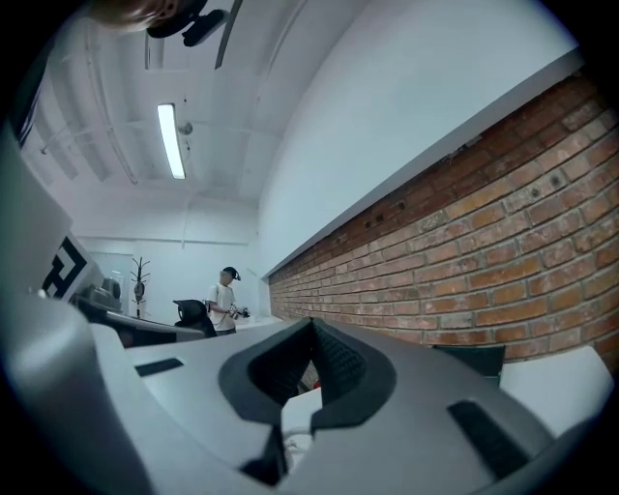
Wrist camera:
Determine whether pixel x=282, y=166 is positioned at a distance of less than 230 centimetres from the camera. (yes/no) yes
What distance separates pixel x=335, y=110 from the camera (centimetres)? 72.1 centimetres
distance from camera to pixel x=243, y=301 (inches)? 95.2 inches
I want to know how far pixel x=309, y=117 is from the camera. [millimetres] 1034 millimetres
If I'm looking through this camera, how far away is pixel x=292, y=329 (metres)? 0.088 metres
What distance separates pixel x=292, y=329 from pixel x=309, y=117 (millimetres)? 1512 millimetres
